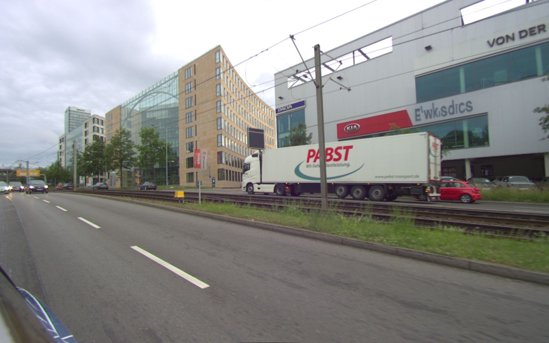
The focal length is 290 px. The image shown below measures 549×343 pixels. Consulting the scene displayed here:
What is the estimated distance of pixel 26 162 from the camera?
231 ft

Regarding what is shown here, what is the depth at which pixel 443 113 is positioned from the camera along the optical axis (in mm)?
30422

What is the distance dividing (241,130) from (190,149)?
15376 mm

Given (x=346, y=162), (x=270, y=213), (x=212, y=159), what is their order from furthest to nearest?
1. (x=212, y=159)
2. (x=346, y=162)
3. (x=270, y=213)

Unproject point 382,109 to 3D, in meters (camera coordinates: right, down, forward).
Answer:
(13.91, -7.37, 35.34)

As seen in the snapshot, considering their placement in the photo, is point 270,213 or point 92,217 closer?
point 270,213

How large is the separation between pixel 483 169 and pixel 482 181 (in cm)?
2651

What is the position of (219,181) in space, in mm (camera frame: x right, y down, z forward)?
(-10369, 2274, 57989)

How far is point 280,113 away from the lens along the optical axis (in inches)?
1870

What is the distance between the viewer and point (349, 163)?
1945cm

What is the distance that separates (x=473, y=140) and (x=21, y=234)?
114ft

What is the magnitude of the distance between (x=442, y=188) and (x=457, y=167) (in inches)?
94.4

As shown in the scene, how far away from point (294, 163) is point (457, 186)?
10.9 metres

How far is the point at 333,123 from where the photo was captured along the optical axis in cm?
4025

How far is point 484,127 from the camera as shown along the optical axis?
2810 centimetres

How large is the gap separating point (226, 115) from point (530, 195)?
2092 inches

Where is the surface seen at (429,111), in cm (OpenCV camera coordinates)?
(1747, -628, 3141)

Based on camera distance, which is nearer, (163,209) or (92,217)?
(92,217)

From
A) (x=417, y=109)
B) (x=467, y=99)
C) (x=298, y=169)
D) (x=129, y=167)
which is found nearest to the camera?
(x=298, y=169)

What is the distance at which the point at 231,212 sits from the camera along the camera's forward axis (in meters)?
9.69

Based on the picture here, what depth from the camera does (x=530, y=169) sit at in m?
35.7

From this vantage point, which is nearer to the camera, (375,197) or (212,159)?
(375,197)

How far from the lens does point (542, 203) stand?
1705cm
